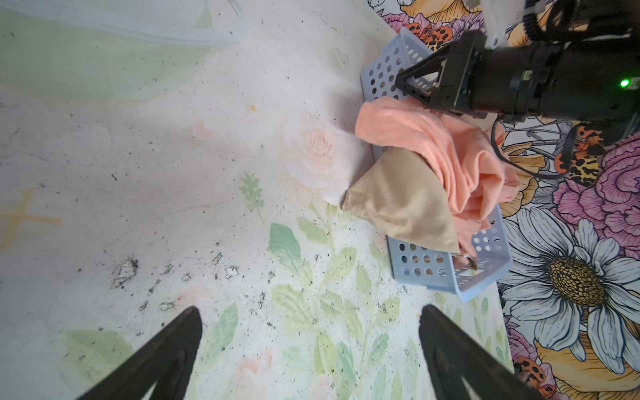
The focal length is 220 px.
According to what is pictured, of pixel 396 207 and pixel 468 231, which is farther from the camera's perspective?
pixel 468 231

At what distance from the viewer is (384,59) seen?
33.7cm

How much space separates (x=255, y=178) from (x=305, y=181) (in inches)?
2.33

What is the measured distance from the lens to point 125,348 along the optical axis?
140 millimetres

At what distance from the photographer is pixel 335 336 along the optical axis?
23.7cm

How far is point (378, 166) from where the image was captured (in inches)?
10.87

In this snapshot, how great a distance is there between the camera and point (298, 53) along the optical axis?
0.964ft

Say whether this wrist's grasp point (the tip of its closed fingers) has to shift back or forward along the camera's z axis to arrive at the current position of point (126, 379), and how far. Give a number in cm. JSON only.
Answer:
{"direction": "back", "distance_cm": 3.3}

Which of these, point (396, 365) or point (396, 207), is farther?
point (396, 365)

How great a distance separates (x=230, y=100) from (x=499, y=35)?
0.274 meters

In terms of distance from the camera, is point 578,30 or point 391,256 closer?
point 578,30

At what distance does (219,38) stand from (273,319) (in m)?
0.259

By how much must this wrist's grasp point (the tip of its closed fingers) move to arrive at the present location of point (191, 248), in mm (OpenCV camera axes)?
(-91, -11, 78)

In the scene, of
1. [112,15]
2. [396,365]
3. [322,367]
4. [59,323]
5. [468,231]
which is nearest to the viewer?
[59,323]

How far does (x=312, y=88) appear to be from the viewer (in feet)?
0.968

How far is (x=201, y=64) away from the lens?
21.0cm

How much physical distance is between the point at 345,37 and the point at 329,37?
0.137 ft

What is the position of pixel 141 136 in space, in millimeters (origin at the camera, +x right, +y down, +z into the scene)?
(-128, -39, 169)

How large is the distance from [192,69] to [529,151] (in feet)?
2.690

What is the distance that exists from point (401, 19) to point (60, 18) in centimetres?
56.0

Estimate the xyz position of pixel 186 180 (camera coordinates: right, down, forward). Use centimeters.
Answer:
(-10.1, -0.9, 18.1)

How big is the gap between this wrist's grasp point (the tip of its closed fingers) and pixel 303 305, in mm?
137

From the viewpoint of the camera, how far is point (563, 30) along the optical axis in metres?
0.190

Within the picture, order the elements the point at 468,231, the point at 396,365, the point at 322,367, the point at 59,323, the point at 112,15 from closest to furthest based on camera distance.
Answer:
the point at 59,323
the point at 112,15
the point at 322,367
the point at 396,365
the point at 468,231

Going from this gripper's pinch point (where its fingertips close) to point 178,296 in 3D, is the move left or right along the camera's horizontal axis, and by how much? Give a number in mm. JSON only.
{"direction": "left", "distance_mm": 95}

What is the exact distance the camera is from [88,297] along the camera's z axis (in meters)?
0.134

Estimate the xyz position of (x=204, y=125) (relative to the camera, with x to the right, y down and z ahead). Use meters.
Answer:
(-0.095, -0.055, 0.199)
